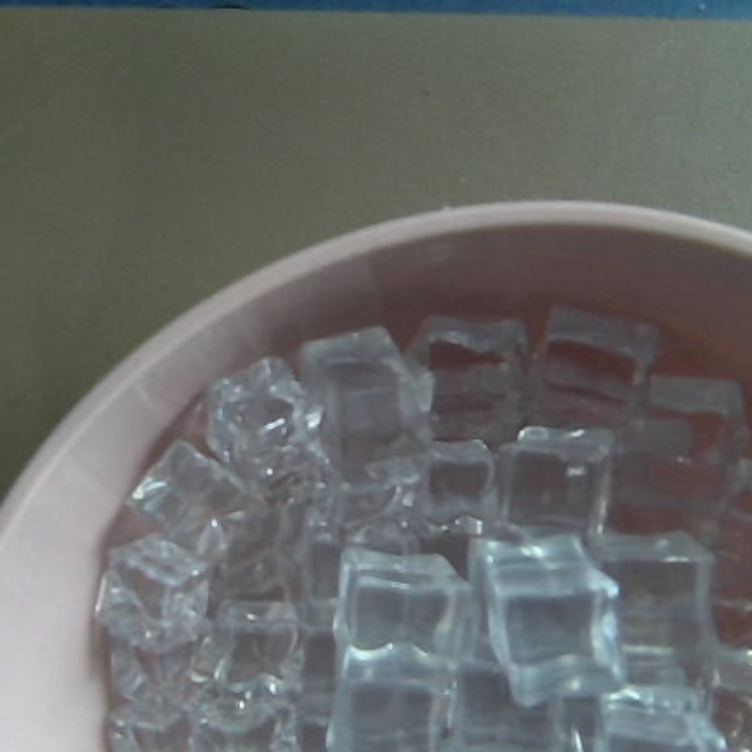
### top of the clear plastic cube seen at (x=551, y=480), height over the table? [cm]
5.5

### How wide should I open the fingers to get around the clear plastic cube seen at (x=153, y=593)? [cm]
2.3

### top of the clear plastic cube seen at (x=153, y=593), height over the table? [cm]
5.2

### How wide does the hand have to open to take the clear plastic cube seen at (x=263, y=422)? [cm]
2.2

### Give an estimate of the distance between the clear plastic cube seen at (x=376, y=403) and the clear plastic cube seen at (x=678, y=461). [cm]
6.7

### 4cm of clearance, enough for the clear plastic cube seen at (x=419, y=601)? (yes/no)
yes

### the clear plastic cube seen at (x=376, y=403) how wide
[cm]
2.4

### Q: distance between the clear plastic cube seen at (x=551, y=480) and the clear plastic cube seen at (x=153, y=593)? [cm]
9.0

